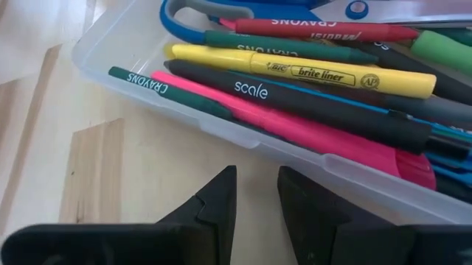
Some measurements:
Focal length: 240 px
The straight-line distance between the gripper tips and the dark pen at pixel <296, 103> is 36 mm.
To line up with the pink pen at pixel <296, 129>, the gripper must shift right.
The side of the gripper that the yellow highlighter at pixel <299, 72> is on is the right.
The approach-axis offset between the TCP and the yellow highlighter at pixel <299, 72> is 6 mm.
